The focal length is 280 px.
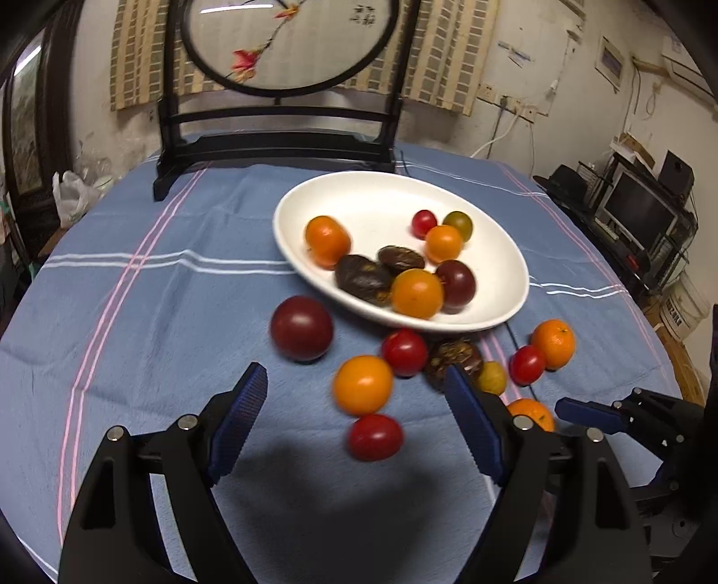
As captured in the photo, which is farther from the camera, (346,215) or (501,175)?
(501,175)

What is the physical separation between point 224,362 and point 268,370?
32 mm

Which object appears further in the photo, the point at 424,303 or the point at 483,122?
the point at 483,122

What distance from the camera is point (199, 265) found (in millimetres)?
222

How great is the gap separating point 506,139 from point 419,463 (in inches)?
53.35

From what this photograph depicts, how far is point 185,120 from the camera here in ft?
0.95

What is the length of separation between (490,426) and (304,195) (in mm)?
277

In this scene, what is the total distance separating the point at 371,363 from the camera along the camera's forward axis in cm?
15.3

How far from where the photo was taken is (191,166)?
1.217 feet

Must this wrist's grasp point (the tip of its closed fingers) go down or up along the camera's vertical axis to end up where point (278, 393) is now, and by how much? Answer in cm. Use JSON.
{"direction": "down", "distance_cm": 2.6}

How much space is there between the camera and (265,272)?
0.761ft

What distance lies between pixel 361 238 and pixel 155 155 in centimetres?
48.6

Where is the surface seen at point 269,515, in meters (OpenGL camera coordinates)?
(-0.045, -0.117, -0.108)

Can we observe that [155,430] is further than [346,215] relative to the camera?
No

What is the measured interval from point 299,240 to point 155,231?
175mm

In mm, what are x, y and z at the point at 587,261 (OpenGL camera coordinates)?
(417, 63, -363)

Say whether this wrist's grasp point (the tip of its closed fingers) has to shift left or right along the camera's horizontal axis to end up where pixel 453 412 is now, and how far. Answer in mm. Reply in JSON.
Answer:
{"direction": "right", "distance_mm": 41}

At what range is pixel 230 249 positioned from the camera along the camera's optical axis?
0.24 m

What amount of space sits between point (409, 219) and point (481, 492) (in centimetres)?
29.0

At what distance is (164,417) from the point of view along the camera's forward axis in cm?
12.9

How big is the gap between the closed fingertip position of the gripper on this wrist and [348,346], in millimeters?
64

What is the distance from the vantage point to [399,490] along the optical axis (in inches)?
5.05

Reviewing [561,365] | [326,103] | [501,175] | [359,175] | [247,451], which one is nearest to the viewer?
[247,451]

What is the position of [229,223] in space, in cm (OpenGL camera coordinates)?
(-13.6, 7.9, -27.2)

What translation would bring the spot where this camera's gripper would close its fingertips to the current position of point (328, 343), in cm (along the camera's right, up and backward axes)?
(-1.7, 0.5, -4.1)

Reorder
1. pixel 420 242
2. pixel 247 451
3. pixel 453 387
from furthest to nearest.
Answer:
pixel 420 242 → pixel 247 451 → pixel 453 387

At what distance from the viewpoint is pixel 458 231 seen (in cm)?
27.3
